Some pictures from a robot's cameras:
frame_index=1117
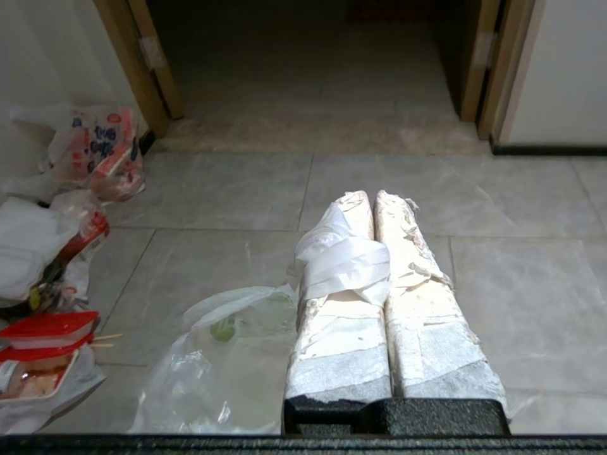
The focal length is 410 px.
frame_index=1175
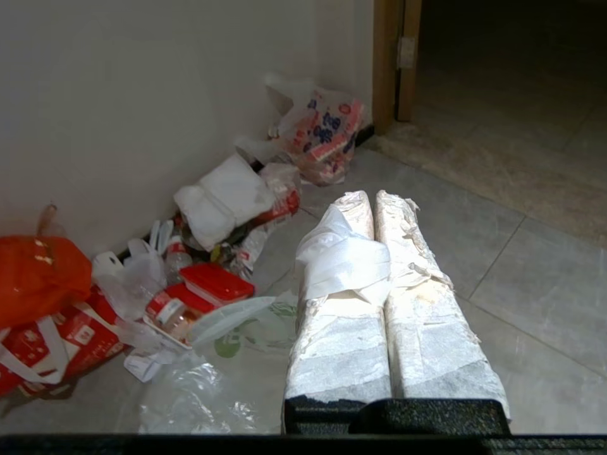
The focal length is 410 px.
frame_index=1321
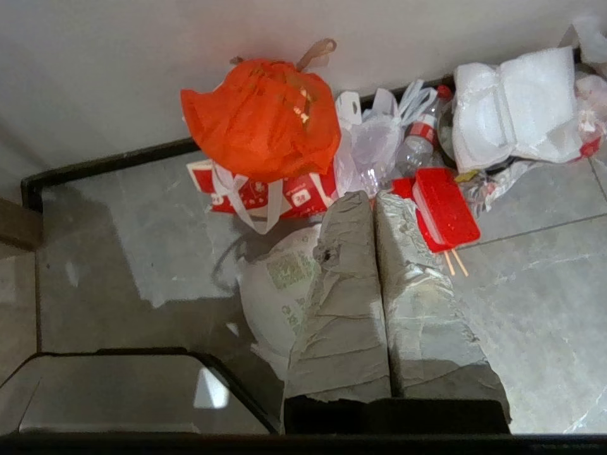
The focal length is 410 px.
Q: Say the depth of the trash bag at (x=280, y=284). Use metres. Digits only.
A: 0.70
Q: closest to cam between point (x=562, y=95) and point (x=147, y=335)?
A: point (x=562, y=95)
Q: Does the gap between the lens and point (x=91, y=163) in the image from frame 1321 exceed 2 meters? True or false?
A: false
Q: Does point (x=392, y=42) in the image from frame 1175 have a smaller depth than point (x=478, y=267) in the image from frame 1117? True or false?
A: false
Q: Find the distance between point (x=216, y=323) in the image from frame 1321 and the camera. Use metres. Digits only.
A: 0.84
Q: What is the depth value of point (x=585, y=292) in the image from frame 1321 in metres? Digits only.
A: 0.77
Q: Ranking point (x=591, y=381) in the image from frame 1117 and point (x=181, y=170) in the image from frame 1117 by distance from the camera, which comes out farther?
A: point (x=181, y=170) in the image from frame 1117
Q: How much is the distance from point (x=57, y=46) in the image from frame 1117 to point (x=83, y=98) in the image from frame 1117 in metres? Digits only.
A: 0.16
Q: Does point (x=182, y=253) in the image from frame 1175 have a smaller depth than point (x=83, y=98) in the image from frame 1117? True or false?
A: true
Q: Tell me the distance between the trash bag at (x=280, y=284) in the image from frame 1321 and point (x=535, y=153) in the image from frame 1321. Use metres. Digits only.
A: 0.53
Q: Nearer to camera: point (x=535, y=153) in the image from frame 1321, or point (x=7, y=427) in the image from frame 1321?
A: point (x=7, y=427) in the image from frame 1321
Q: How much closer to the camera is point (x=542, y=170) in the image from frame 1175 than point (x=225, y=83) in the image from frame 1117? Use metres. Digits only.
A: 0.56
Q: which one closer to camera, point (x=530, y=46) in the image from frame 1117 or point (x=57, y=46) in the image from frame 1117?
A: point (x=530, y=46) in the image from frame 1117
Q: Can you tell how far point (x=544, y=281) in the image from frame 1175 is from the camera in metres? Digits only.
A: 0.96
